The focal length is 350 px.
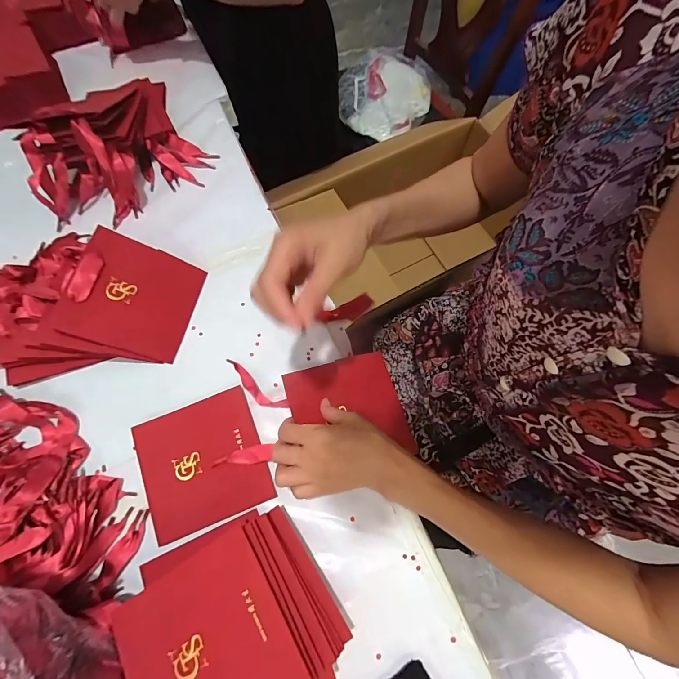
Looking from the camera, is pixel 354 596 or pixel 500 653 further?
pixel 500 653

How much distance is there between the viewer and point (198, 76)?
0.650 metres

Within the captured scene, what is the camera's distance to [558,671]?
100.0cm

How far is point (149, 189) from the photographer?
21.70 inches

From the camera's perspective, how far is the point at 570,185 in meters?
0.212

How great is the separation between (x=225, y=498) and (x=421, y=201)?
0.399 meters

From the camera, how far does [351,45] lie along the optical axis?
1770 millimetres

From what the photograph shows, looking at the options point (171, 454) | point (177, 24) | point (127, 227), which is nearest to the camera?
point (171, 454)

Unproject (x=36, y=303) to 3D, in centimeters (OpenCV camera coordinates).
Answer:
(-36.6, -4.3, 41.7)

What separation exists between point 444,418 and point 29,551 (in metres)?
0.484

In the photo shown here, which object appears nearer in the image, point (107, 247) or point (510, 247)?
point (510, 247)

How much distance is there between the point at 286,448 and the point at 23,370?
0.369m

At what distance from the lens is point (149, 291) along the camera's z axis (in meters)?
0.461

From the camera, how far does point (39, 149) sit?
48.9cm

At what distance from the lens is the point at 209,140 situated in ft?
1.858

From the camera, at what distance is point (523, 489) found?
0.395 metres

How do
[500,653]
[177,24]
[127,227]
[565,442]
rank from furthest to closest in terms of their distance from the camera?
[500,653], [177,24], [127,227], [565,442]

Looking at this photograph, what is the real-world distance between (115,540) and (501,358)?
456mm

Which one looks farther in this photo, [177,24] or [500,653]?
[500,653]

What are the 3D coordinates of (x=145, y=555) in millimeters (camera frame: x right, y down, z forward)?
(-219, 244, 391)

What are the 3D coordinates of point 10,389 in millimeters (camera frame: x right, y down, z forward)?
(-430, 65, 452)

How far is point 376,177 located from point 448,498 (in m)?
0.784

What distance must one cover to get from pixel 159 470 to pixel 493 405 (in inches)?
14.96
